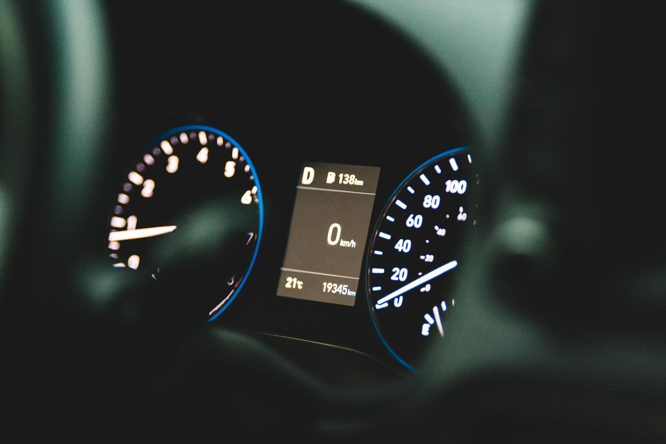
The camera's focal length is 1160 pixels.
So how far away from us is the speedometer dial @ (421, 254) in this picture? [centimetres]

57.3

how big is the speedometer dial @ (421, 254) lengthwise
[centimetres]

10.3

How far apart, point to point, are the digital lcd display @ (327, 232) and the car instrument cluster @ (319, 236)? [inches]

0.2

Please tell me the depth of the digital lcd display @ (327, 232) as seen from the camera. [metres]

0.598

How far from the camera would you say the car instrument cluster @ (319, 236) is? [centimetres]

59.9

